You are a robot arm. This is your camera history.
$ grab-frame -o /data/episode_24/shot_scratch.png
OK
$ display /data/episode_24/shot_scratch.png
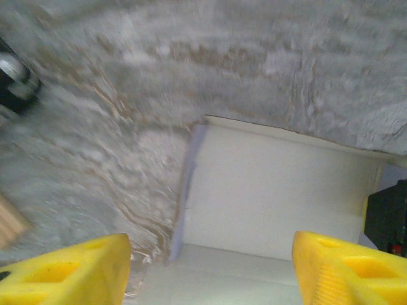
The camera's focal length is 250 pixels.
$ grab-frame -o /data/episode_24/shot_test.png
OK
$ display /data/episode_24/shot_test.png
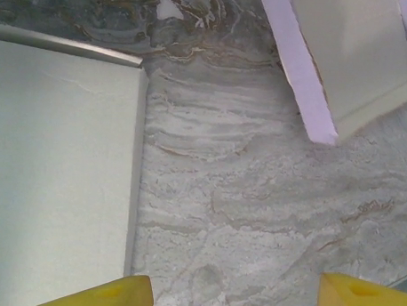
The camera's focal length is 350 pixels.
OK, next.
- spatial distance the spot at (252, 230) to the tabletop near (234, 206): 3 cm
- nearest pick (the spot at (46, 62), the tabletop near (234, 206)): The spot at (46, 62)
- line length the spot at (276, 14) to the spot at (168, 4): 9 cm
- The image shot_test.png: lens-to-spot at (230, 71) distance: 30 cm
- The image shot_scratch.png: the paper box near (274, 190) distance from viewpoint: 28 cm
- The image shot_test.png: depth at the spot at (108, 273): 22 cm
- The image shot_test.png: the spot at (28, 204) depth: 21 cm
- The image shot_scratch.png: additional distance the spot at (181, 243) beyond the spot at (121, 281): 17 cm
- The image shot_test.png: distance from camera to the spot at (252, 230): 29 cm
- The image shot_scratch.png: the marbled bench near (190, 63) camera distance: 30 cm
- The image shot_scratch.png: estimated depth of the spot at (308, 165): 29 cm
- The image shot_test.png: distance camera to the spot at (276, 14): 27 cm
